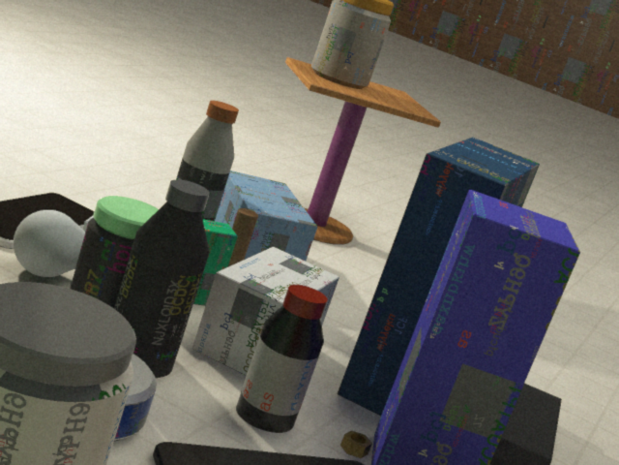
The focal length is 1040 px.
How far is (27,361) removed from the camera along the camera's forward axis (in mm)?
469

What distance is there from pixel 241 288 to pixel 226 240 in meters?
0.11

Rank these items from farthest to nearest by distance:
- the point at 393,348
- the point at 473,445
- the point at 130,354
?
the point at 393,348 → the point at 473,445 → the point at 130,354

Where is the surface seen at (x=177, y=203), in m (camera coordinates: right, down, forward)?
(-0.095, -0.021, 0.751)

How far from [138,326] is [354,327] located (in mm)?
300

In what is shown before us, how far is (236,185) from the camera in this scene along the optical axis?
3.571ft

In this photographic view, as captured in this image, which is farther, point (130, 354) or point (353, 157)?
point (353, 157)

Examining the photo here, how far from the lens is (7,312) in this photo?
19.49 inches

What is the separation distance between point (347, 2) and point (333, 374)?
0.47 metres

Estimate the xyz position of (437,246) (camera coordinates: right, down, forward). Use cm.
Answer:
(9.9, 1.1, 80.6)

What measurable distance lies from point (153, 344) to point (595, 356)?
1.937 feet

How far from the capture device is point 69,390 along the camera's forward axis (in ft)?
1.57

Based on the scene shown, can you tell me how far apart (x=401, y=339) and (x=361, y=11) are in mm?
475

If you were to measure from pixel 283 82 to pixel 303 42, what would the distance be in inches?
29.78

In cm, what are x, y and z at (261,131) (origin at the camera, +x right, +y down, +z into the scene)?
(-7.8, -16.4, 168.7)

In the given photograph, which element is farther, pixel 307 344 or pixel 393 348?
pixel 393 348

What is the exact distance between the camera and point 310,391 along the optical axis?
33.41 inches

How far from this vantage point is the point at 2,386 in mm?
470

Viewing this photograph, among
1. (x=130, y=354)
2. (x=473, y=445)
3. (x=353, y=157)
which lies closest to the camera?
(x=130, y=354)

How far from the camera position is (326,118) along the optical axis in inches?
77.41

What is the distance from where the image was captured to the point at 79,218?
102.5 centimetres

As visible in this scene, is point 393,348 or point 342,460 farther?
point 393,348

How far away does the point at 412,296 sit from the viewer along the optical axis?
821mm
